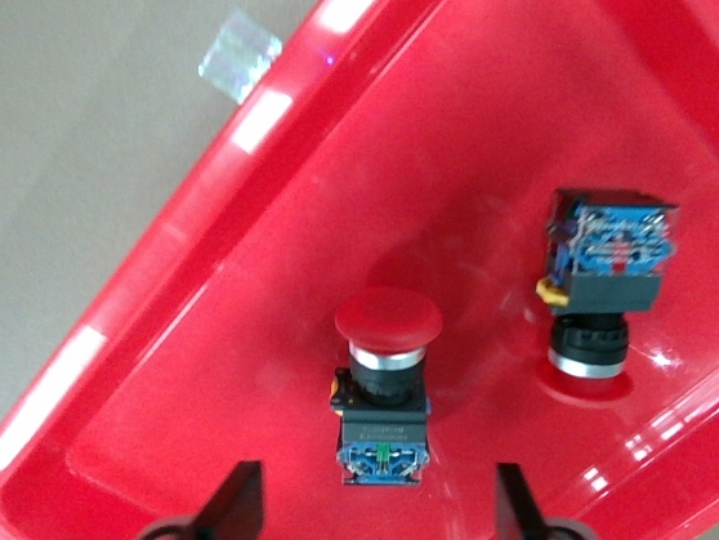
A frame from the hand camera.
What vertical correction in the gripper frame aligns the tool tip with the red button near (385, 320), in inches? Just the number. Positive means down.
-2.0
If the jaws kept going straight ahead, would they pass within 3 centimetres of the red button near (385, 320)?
no
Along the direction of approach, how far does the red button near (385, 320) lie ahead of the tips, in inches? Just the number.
0.5
